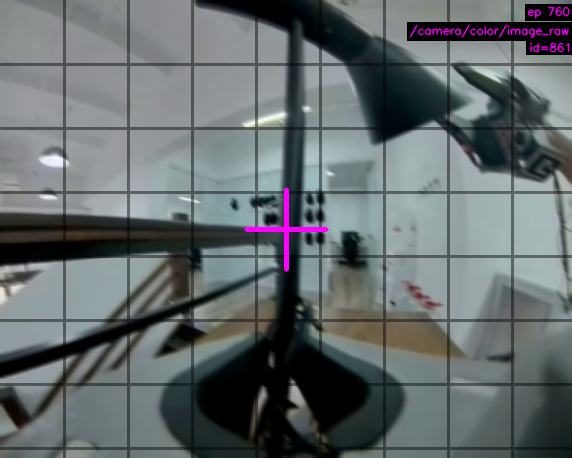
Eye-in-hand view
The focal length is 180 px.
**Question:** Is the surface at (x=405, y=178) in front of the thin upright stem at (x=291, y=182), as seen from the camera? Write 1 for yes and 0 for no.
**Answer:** 0

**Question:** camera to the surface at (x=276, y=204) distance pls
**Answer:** roughly 368 cm

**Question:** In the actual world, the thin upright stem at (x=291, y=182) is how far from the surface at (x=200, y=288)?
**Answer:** roughly 379 cm

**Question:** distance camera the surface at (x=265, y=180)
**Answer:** roughly 381 cm

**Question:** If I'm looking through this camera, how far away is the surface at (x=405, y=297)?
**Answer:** roughly 153 cm

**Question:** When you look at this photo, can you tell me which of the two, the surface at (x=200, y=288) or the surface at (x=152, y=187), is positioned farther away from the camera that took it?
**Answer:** the surface at (x=200, y=288)

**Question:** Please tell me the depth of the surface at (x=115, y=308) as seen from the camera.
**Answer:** roughly 117 cm

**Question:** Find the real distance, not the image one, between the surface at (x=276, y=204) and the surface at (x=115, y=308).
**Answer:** roughly 315 cm

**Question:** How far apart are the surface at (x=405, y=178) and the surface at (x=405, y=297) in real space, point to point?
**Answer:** roughly 173 cm

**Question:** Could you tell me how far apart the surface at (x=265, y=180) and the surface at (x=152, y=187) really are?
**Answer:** roughly 224 cm

